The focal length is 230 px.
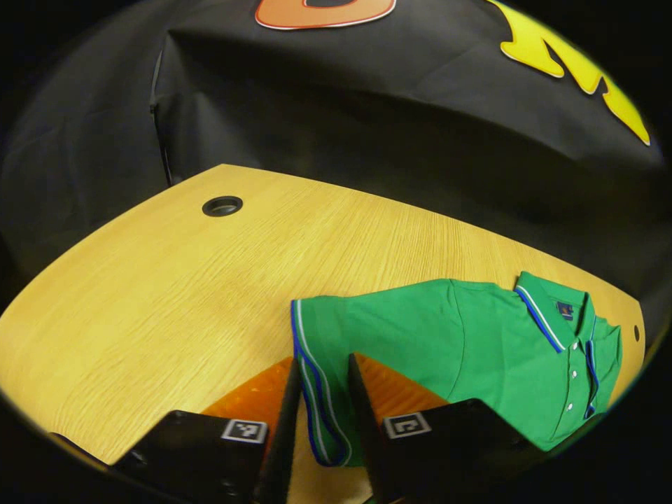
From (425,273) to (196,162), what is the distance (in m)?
0.555

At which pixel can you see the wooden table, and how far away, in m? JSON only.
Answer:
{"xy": [158, 294], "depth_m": 0.140}

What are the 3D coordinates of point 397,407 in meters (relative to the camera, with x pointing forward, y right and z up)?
(0.068, 0.026, -0.071)

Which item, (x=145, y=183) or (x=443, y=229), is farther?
(x=145, y=183)

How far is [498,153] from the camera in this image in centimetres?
23.3

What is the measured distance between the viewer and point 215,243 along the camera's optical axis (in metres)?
0.195

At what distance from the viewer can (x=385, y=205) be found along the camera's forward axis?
0.948 feet

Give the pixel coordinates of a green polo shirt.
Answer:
(474,336)

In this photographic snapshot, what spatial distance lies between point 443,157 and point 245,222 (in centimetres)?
28.7

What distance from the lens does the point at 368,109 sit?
0.268m

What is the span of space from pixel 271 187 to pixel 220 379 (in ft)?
0.905

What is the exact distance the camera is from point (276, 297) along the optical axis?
15.7 cm

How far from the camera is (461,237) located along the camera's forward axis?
0.837 feet

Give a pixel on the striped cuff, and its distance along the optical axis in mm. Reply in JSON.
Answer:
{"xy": [317, 399], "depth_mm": 98}

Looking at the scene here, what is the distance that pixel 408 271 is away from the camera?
0.636 ft

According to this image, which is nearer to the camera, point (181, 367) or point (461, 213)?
point (181, 367)

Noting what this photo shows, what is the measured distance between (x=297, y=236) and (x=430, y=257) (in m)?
0.135

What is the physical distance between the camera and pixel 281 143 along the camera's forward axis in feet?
1.161

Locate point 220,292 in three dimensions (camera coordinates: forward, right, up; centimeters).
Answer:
(15.2, -8.7, -3.5)

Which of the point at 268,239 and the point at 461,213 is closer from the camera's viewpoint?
the point at 268,239
